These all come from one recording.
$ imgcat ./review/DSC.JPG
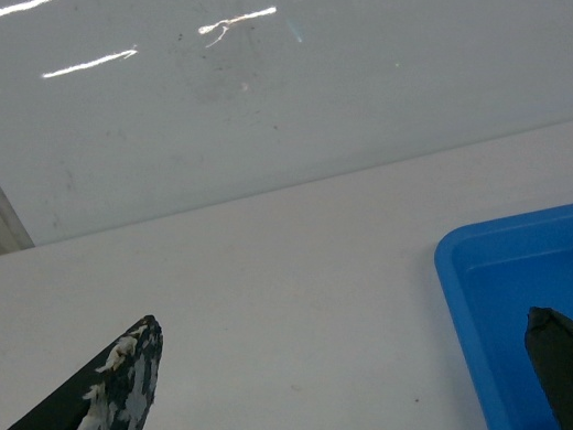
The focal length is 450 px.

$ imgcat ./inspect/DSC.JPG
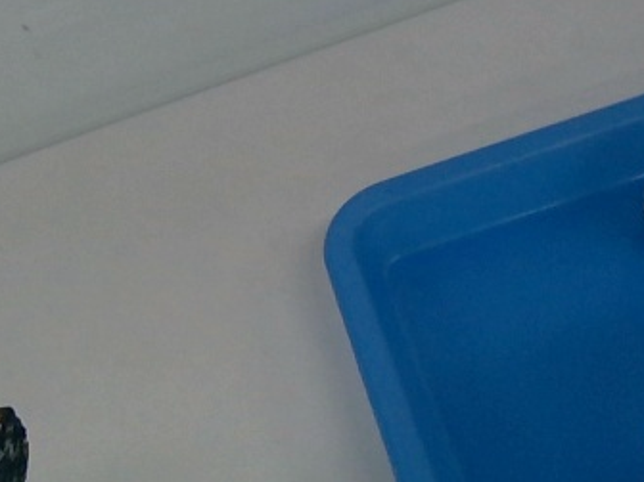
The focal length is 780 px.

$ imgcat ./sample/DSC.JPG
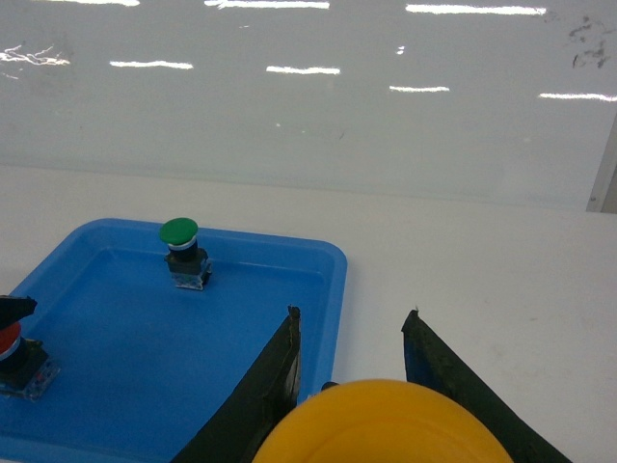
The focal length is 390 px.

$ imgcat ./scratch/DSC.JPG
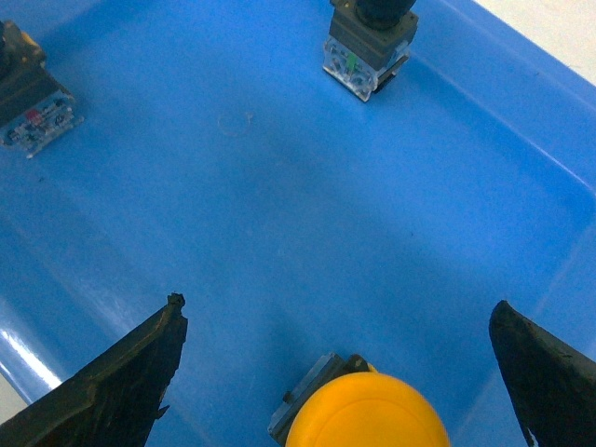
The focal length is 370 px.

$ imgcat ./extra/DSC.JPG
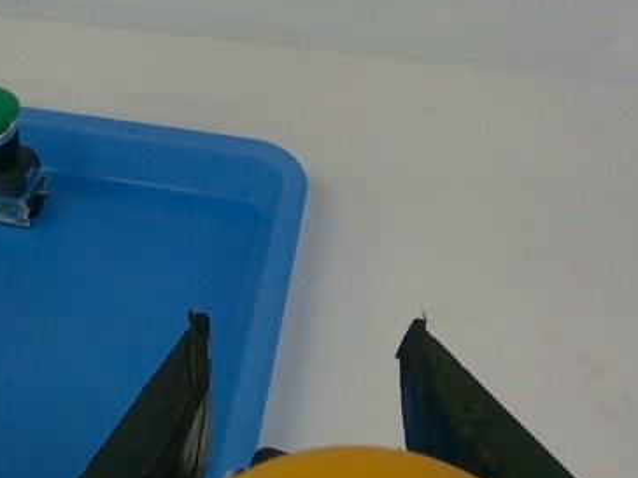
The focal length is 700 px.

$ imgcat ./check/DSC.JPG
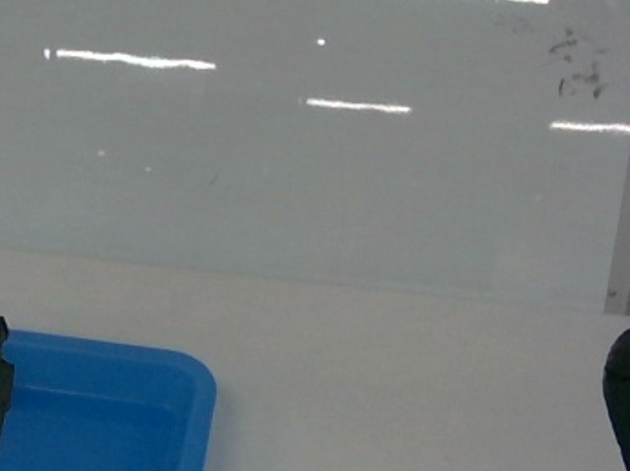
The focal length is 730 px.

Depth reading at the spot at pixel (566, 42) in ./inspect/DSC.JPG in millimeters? It's about 441 millimetres away.
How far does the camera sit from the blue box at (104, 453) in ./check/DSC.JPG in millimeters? About 436 millimetres from the camera.
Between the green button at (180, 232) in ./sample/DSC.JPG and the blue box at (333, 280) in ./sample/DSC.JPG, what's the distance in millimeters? roughly 156 millimetres
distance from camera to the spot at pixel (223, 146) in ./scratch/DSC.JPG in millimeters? The spot at pixel (223, 146) in ./scratch/DSC.JPG sits about 185 millimetres away.
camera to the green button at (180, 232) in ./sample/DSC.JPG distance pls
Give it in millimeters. I'd say 377 millimetres.
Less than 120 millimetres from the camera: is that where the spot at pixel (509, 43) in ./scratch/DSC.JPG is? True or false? false
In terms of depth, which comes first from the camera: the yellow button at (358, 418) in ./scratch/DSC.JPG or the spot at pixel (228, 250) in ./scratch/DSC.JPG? The yellow button at (358, 418) in ./scratch/DSC.JPG is closest.
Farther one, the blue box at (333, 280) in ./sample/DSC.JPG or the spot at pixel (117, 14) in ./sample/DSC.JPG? The spot at pixel (117, 14) in ./sample/DSC.JPG is the farther one.
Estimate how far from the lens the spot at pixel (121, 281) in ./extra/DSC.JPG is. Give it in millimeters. Roughly 365 millimetres from the viewpoint.
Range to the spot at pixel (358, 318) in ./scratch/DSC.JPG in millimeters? The depth is 164 millimetres.
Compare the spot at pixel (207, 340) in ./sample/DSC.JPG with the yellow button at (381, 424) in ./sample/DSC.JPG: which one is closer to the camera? Looks like the yellow button at (381, 424) in ./sample/DSC.JPG.
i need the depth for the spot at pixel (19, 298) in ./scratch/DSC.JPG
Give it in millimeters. Close to 143 millimetres.
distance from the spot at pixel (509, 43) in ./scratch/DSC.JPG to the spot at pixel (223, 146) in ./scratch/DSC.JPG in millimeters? My estimate is 153 millimetres.
